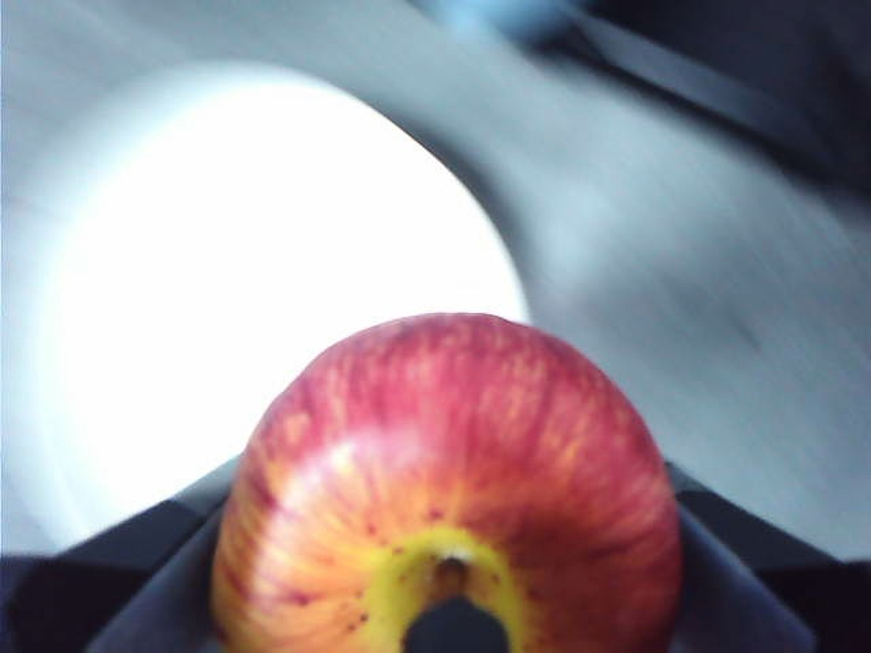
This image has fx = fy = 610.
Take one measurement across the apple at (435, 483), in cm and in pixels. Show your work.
Actual size ≈ 5.7 cm
Endpoints: (234, 483), (668, 483)
Size in the image = 668 - 234 = 434 px
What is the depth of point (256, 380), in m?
0.251
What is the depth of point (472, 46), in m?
0.252
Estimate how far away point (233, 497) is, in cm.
8.3
